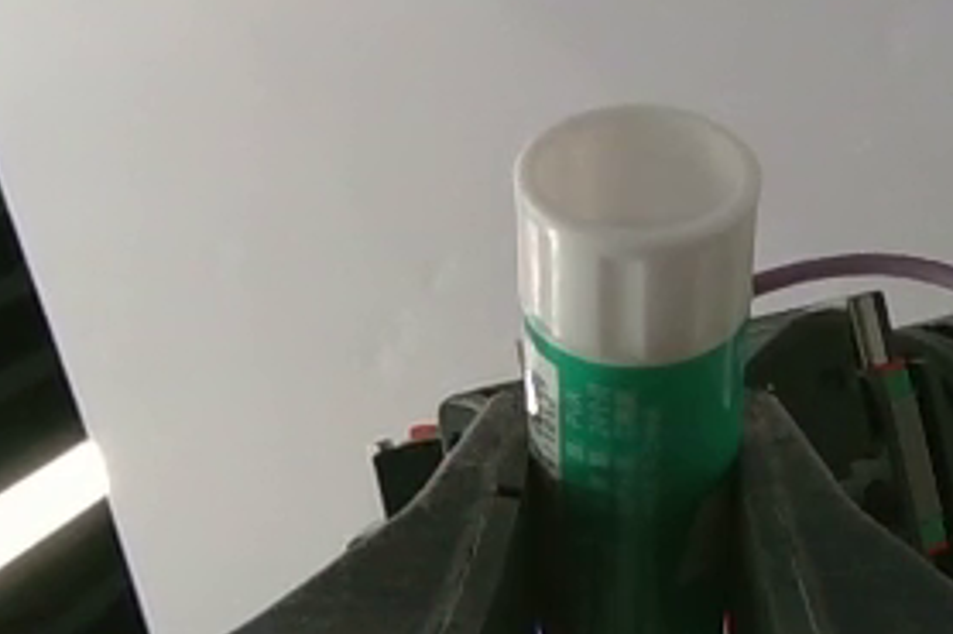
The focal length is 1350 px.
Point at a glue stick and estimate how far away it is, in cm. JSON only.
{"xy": [635, 197], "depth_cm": 10.4}
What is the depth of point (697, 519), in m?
0.12
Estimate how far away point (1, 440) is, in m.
2.18
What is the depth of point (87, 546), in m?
2.37
